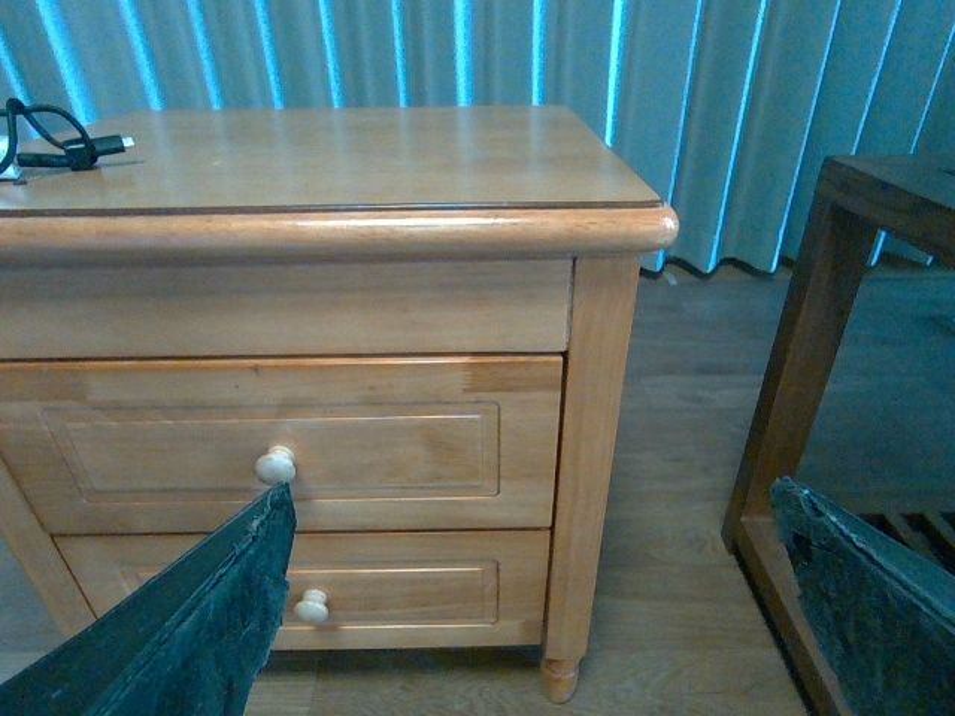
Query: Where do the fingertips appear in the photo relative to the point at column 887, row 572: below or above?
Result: Above
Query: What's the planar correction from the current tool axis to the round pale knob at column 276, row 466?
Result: Left 5.5 inches, down 7.1 inches
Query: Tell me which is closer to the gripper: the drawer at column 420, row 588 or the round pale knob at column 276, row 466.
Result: The round pale knob
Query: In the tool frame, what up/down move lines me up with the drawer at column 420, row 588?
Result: Down 12.8 inches
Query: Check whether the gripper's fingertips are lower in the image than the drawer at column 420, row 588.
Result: No
